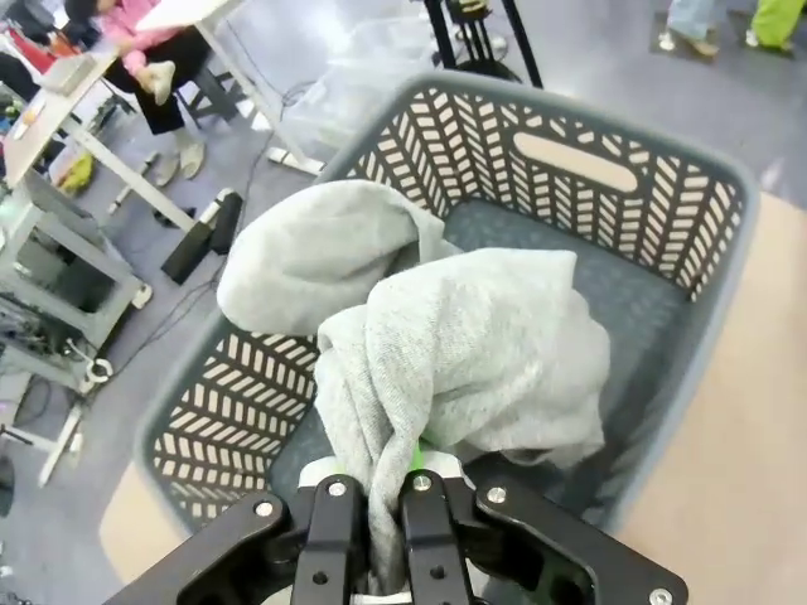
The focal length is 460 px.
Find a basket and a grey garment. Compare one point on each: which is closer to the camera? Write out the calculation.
Basket: at (522, 167), depth ≈ 29.4 cm
Grey garment: at (309, 261), depth ≈ 24.5 cm
Depths: 24.5 < 29.4
Closer: grey garment
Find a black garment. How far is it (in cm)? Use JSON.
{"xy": [185, 49], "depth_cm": 180.2}
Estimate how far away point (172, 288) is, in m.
1.811
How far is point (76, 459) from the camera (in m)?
1.605
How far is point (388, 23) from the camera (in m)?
1.851
